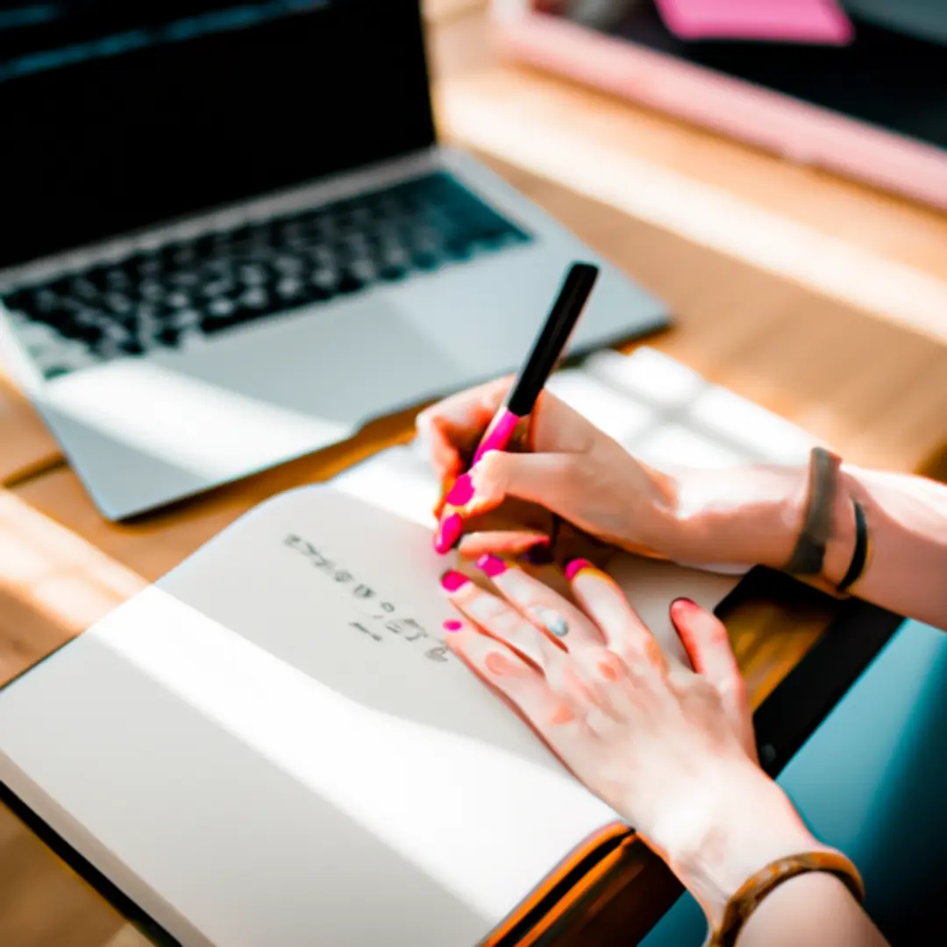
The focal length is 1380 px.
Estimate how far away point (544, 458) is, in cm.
56.3
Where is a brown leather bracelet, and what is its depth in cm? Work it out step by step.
Location: (816, 514)
Edges: (804, 575), (829, 451)
Size in pixels = √((829 - 804)² + (575 - 451)²) = 126 px
Actual size ≈ 5.3 cm
Depth = focal length × actual size / size in pixels = 1380 × 5.3 / 126 = 58.0 cm
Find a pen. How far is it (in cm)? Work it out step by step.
Location: (522, 391)
Edges: (437, 551), (590, 263)
Size in pixels = √((590 - 437)² + (551 - 263)²) = 326 px
Actual size ≈ 13.1 cm
Depth = focal length × actual size / size in pixels = 1380 × 13.1 / 326 = 55.5 cm
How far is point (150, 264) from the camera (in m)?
0.725
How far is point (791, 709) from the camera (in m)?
0.540
